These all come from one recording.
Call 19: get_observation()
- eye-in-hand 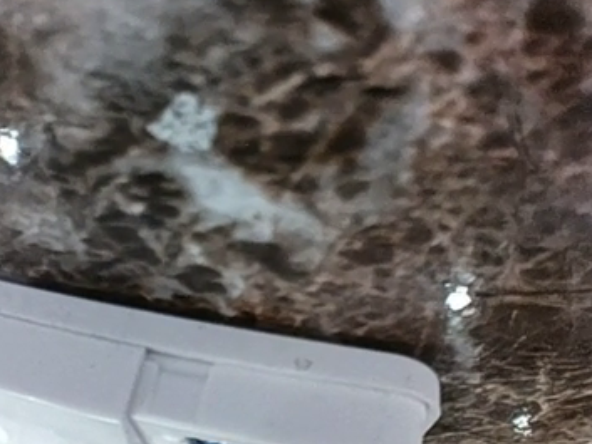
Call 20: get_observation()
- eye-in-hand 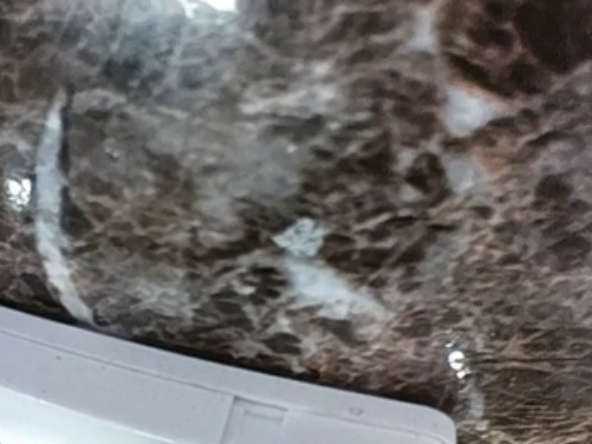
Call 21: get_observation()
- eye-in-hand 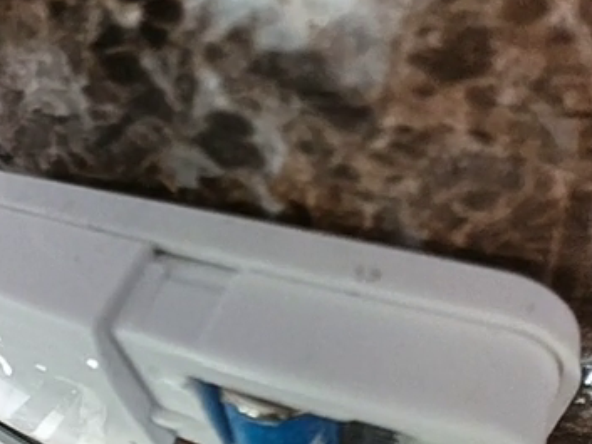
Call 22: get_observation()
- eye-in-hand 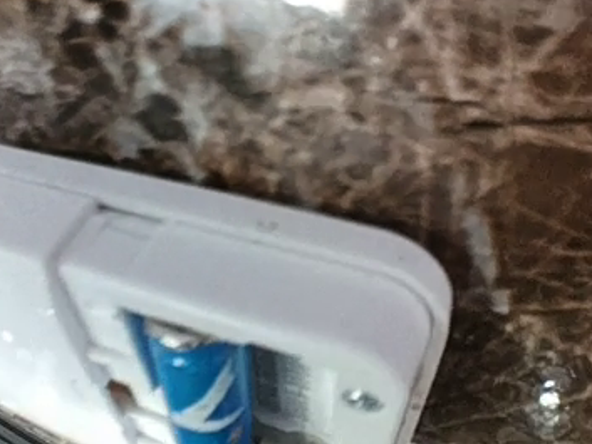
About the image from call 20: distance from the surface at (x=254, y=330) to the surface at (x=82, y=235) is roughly 0.027 m
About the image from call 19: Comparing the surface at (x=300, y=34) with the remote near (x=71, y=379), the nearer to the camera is the surface at (x=300, y=34).
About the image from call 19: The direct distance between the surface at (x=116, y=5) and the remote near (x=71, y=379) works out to 0.043 m.
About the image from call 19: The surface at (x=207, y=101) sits 0.042 m from the camera.
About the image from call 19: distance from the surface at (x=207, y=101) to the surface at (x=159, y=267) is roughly 0.025 m
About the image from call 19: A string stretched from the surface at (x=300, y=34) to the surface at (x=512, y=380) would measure 0.057 m.
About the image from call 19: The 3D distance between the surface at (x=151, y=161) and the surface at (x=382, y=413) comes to 0.037 m.
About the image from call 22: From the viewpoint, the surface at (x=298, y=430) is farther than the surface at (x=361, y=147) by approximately 0.022 m.
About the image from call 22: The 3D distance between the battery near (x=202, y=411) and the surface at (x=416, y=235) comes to 0.029 m.
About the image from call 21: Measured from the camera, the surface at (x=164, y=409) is 0.052 m away.
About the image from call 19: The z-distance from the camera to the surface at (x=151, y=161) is 0.048 m.
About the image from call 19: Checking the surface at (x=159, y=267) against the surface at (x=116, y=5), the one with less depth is the surface at (x=116, y=5).
